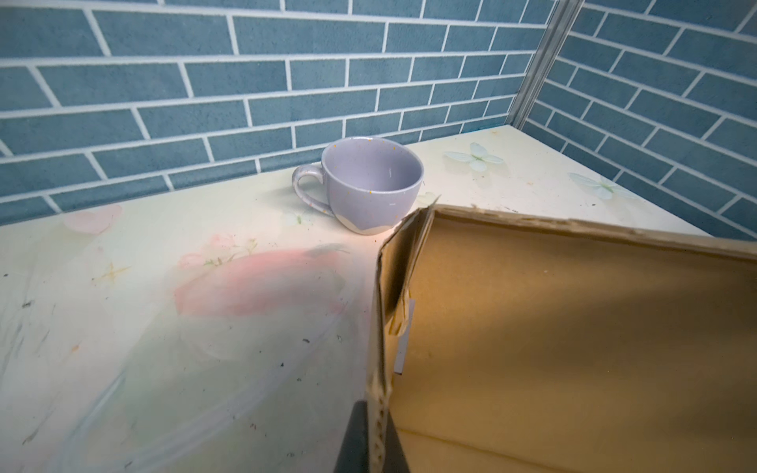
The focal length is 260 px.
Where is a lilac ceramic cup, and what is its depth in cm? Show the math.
Pixel: (369, 171)
Edges: (336, 217), (382, 138)
Apparent size = √((382 − 336)² + (217 − 138)²) = 91 px
Real size ≈ 12.2 cm
Depth = focal length × real size / apparent size = 260 × 12.2 / 91 = 34.9 cm
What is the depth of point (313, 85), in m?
0.397
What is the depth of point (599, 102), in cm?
56.1
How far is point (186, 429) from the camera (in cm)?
18.8
